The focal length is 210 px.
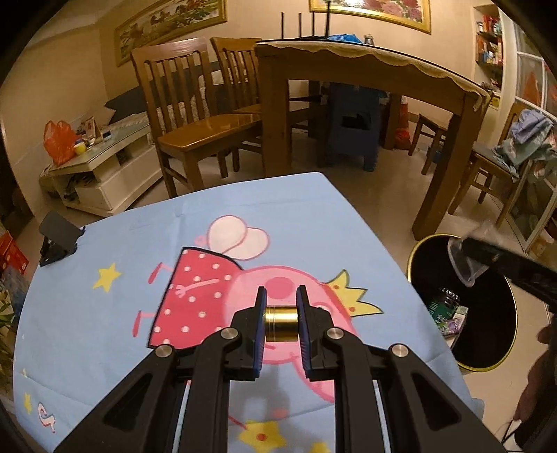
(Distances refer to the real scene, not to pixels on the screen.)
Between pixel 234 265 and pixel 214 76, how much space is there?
1.20 metres

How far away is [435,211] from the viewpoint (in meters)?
0.73

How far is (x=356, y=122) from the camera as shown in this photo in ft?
3.86

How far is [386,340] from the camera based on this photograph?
15.9cm

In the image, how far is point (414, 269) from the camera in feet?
0.95

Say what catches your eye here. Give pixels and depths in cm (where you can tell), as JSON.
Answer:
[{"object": "small brass cylinder", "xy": [280, 323], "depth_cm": 9.6}, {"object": "cup", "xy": [466, 260]}, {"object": "black stand", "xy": [58, 237]}]

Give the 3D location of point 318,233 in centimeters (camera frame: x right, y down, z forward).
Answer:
(4.7, -0.7, 25.8)

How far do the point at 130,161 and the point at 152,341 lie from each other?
1.36 metres

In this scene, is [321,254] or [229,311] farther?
[321,254]

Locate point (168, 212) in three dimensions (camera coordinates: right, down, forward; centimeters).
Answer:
(-17.4, -4.3, 29.9)

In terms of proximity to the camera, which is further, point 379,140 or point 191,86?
point 379,140

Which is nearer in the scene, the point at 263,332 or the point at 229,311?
the point at 263,332

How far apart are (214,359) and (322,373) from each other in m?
0.04

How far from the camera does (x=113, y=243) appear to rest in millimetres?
260

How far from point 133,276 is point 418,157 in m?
2.20

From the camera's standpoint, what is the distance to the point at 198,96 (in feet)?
2.85

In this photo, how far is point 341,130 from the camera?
1.18 metres

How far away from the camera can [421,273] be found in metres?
0.32
